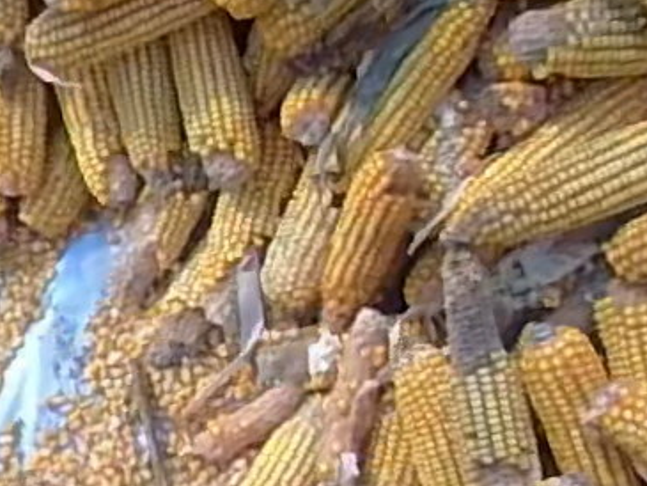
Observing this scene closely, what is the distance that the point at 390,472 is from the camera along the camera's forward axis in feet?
2.521

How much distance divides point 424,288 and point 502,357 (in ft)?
0.329

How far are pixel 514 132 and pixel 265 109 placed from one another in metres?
0.197

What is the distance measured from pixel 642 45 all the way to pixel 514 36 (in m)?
0.073

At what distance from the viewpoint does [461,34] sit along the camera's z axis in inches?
27.49

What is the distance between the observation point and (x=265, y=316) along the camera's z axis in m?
0.814

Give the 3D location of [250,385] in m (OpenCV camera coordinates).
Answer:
(-0.057, 0.112, 0.835)

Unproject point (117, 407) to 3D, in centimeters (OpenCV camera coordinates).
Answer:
(-16.2, 12.9, 83.2)

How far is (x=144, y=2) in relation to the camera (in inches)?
28.90

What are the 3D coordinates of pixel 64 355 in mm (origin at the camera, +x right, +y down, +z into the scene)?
(-207, 90, 842)

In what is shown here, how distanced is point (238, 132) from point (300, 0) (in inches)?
4.09

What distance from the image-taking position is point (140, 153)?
31.81 inches

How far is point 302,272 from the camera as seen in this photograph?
0.793 m

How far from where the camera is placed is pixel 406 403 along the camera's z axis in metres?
0.737

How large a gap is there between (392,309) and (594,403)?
17.4cm

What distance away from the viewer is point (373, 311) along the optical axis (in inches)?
30.29

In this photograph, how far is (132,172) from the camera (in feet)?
2.693
